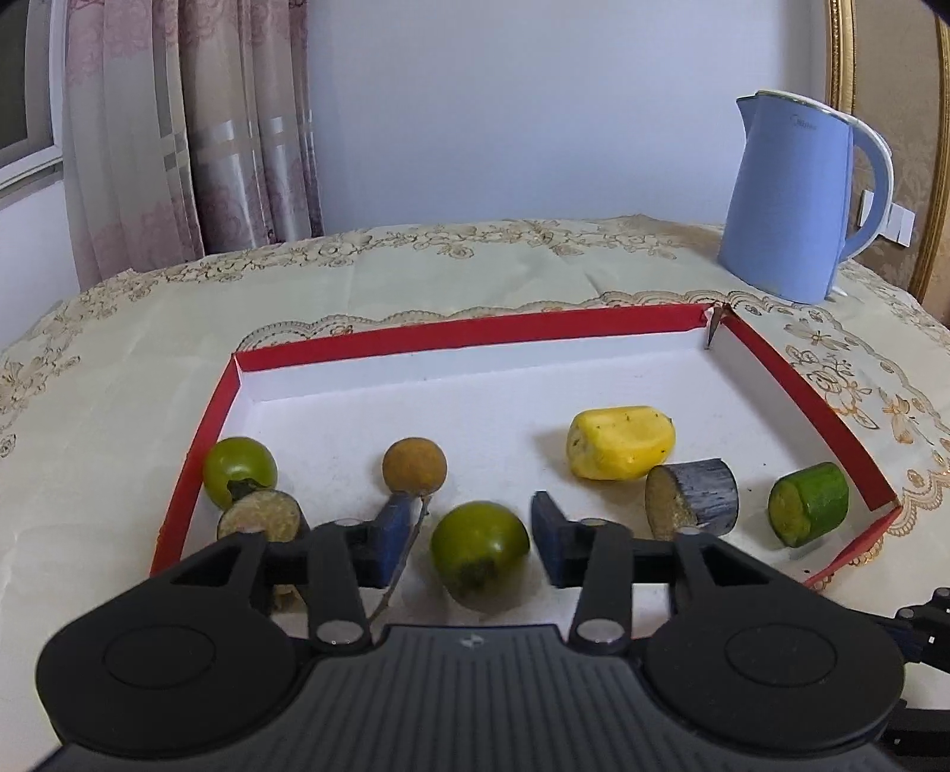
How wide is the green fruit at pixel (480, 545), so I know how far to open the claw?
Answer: 0.032 m
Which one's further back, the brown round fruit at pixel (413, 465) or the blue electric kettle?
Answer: The blue electric kettle
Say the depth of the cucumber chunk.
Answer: 0.141 m
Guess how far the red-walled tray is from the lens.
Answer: 0.250 m
